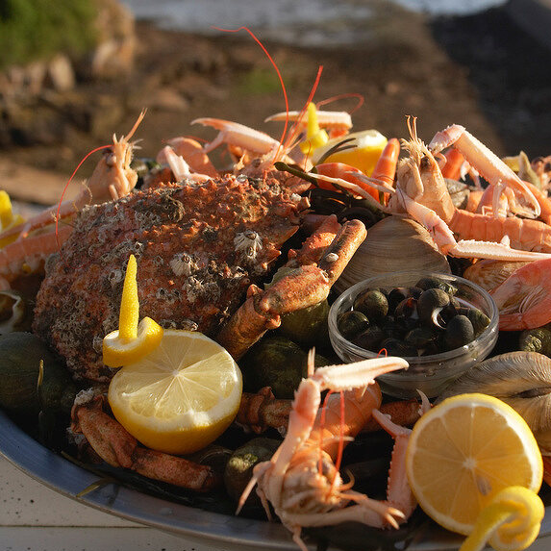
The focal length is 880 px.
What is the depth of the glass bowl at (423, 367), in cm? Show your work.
Edge pixels: (328, 334), (498, 334)
Real size ~ 8.2 cm
Size in the image = 498 - 328 = 170 px
Depth = focal length * real size / size in the image = 880 * 8.2 / 170 = 42.4 cm
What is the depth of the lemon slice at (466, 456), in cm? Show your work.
Edge pixels: (413, 496), (528, 425)
Real size ~ 5.8 cm
Size in the image = sqrt((528 - 413)**2 + (496 - 425)**2) = 135 px
Depth = focal length * real size / size in the image = 880 * 5.8 / 135 = 37.8 cm
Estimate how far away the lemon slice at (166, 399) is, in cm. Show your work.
Edge pixels: (134, 437), (224, 348)
Real size ~ 6.0 cm
Size in the image = sqrt((224 - 134)**2 + (437 - 348)**2) = 127 px
Depth = focal length * real size / size in the image = 880 * 6.0 / 127 = 41.6 cm
